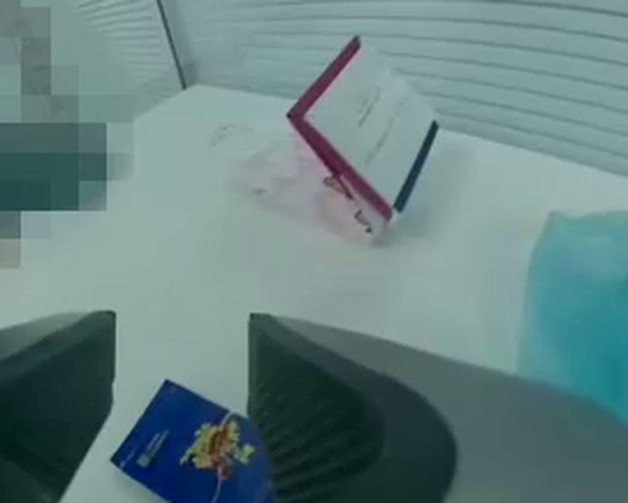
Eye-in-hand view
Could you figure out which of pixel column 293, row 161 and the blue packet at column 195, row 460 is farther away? pixel column 293, row 161
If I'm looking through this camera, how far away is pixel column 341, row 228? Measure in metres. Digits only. 0.293
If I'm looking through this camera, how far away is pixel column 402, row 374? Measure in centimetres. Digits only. 7.9
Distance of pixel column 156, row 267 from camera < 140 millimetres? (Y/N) N
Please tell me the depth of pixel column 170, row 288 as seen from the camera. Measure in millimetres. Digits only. 254
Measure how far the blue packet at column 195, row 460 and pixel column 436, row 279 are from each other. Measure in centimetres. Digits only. 18.4
